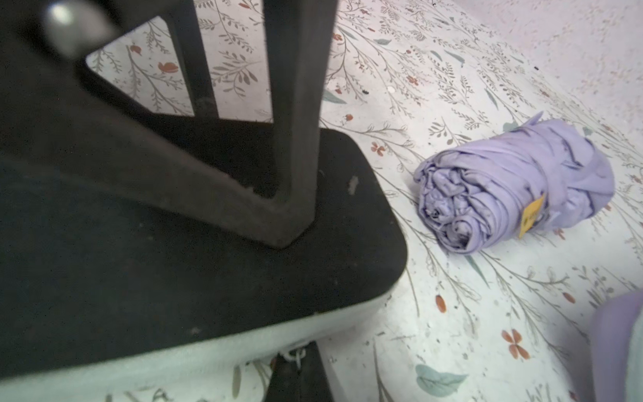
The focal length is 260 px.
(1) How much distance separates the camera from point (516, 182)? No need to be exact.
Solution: Roughly 5 inches
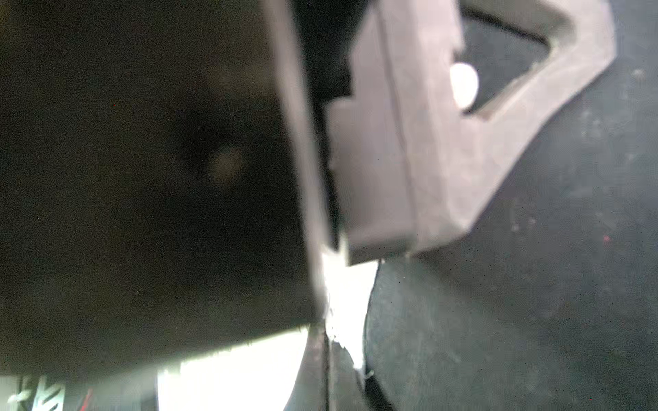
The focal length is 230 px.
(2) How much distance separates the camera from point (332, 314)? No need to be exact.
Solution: Roughly 5 inches
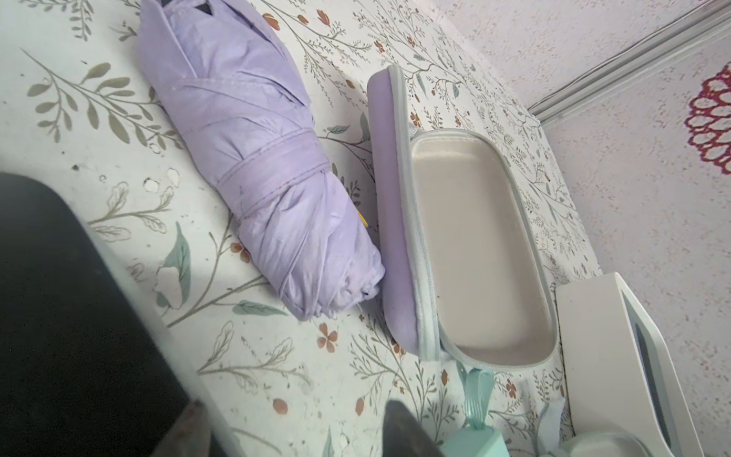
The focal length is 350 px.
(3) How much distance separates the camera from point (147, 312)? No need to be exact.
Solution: Roughly 5 inches
